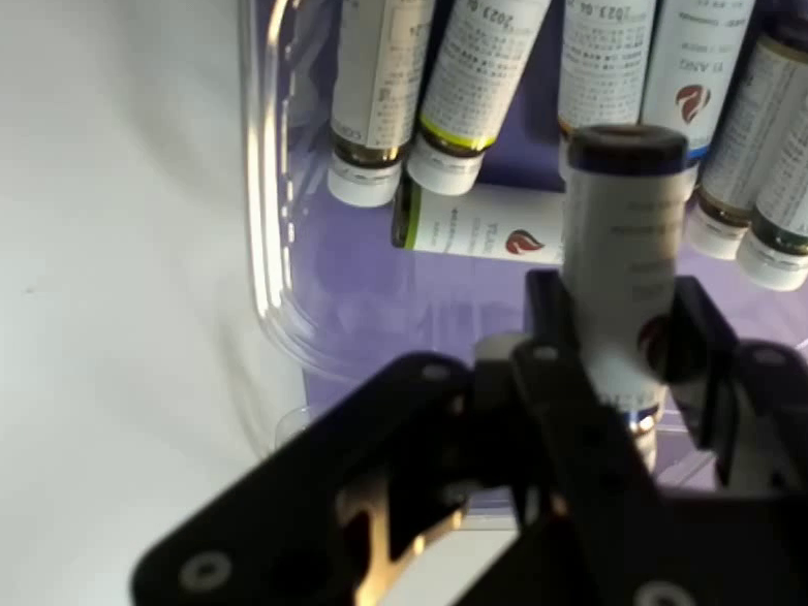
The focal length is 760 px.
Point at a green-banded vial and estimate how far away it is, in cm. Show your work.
Pixel: (487, 223)
Endpoints: (477, 257), (481, 185)
Size in pixels = sqrt((481 - 477)**2 + (257 - 185)**2) = 72 px
Actual size ~ 2.3 cm
Depth = focal length * actual size / size in pixels = 760 * 2.3 / 72 = 24.3 cm
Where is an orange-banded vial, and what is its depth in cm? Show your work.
Pixel: (613, 29)
Endpoints: (563, 20), (651, 33)
Size in pixels = sqrt((651 - 563)**2 + (33 - 20)**2) = 89 px
Actual size ~ 2.4 cm
Depth = focal length * actual size / size in pixels = 760 * 2.4 / 89 = 20.5 cm
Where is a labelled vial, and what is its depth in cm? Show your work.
Pixel: (625, 256)
Endpoints: (562, 265), (675, 269)
Size in pixels = sqrt((675 - 562)**2 + (269 - 265)**2) = 113 px
Actual size ~ 2.3 cm
Depth = focal length * actual size / size in pixels = 760 * 2.3 / 113 = 15.5 cm
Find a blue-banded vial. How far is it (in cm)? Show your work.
Pixel: (703, 43)
Endpoints: (653, 42), (736, 64)
Size in pixels = sqrt((736 - 653)**2 + (64 - 42)**2) = 86 px
Actual size ~ 2.4 cm
Depth = focal length * actual size / size in pixels = 760 * 2.4 / 86 = 21.2 cm
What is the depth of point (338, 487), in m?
0.094
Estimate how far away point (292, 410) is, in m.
0.317
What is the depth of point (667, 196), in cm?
14.8
